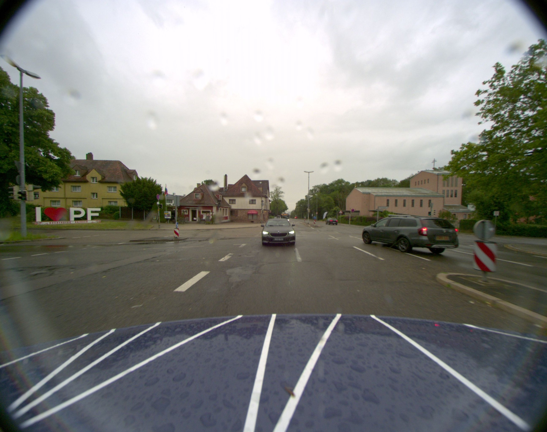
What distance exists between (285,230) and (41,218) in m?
25.4

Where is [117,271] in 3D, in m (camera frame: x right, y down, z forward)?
(-5.04, 1.70, 6.15)

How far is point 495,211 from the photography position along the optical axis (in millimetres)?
27310

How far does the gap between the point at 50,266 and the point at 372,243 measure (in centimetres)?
1382

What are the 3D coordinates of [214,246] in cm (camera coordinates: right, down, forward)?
(-352, 165, 1131)

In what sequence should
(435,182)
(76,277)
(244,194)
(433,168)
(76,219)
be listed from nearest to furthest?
(76,277)
(76,219)
(244,194)
(435,182)
(433,168)

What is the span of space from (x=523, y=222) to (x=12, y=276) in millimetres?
51784

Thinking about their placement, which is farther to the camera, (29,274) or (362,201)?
(362,201)

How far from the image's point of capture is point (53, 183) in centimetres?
2367

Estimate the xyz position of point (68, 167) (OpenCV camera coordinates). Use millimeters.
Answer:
(-26631, -6511, 24830)

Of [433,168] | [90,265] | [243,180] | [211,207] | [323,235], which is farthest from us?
[433,168]

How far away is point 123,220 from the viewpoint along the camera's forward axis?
28.9 m

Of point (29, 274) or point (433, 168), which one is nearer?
point (29, 274)

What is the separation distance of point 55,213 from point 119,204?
50.9 ft

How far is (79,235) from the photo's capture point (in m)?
15.1

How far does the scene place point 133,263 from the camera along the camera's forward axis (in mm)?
7079

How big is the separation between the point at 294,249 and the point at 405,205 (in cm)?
6281

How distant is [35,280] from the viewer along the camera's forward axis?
5111 mm

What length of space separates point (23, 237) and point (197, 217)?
23.4m

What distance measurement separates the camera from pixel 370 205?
2411 inches

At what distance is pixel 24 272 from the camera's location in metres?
5.83

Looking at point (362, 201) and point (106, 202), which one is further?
point (362, 201)

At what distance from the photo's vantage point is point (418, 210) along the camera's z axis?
5852cm
